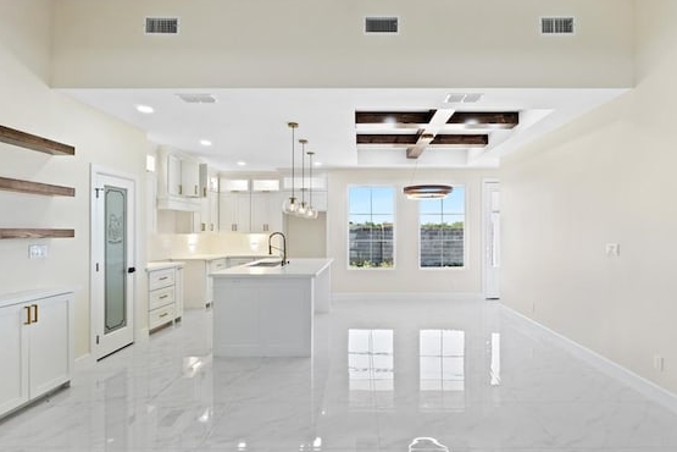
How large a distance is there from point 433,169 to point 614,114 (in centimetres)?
477

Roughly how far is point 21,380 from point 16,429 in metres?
0.36

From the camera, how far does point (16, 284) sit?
12.1 ft

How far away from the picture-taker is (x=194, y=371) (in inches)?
173

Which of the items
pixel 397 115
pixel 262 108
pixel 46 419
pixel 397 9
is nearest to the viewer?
pixel 46 419

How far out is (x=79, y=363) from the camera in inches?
177

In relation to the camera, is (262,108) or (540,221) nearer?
(262,108)

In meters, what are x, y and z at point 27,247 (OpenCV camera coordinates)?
(-2.59, 0.18, 3.83)

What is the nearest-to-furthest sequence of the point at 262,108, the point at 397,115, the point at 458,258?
the point at 262,108 → the point at 397,115 → the point at 458,258

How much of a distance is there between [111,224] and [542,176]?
5.28 meters

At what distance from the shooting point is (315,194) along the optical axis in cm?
904

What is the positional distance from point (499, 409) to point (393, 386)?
908mm

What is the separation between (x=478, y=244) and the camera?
8.91 m

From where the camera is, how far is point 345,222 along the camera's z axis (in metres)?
9.04

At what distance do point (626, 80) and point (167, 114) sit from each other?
4.48 m

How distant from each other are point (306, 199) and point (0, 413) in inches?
250

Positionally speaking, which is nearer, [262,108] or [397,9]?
[397,9]

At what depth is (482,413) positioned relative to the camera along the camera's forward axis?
3356 mm

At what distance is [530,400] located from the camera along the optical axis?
3.62 m

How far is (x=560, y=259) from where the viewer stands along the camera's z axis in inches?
211

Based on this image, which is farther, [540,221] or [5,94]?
[540,221]

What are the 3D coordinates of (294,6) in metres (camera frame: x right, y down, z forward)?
(-0.38, -1.92, 3.98)

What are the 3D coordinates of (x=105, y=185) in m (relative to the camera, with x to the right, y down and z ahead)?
(-2.53, -0.44, 4.96)
